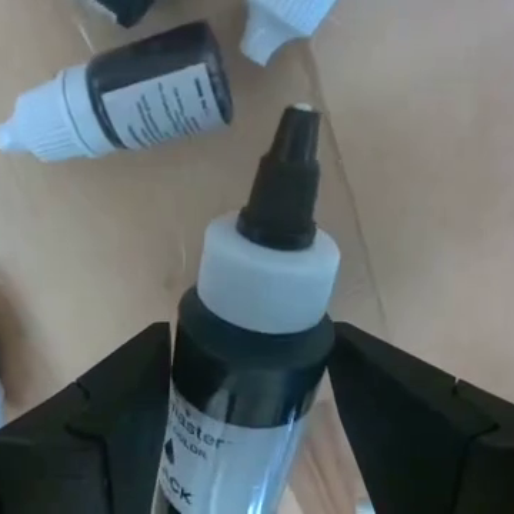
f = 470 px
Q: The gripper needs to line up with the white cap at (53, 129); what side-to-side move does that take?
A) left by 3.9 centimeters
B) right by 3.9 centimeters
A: A)
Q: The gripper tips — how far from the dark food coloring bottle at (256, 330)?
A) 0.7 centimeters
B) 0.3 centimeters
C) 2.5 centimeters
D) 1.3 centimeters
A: C)
